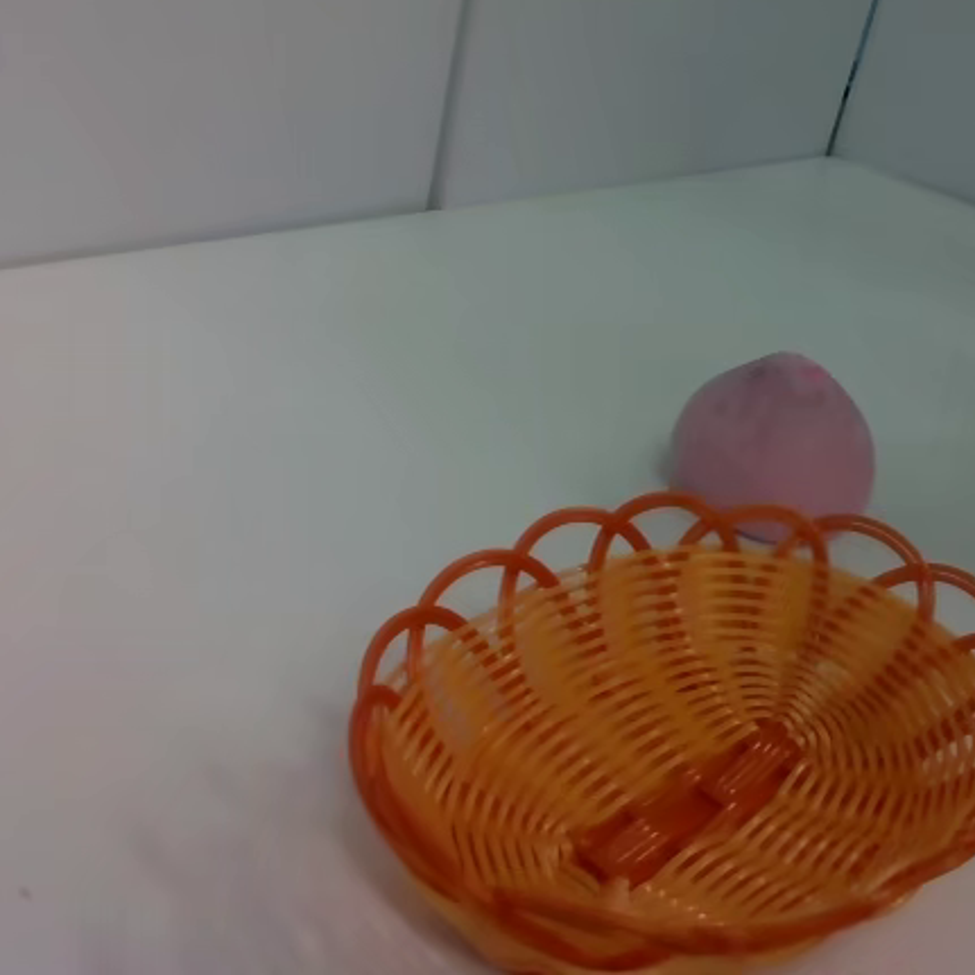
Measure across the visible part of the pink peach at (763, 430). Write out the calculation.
Real size ~ 6.1 cm
Opposite edges: (677, 422), (872, 442)
Size in pixels = sqrt((872 - 677)**2 + (442 - 422)**2) = 196 px
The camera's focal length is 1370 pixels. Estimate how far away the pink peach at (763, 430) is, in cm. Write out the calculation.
Distance = focal length * real size / size in pixels = 1370 * 6.1 / 196 = 42.6 cm
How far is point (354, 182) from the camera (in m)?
0.593
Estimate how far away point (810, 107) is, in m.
0.858
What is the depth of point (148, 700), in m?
0.304
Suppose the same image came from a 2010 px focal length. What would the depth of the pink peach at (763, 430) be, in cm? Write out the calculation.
Distance = focal length * real size / size in pixels = 2010 * 6.1 / 196 = 62.6 cm
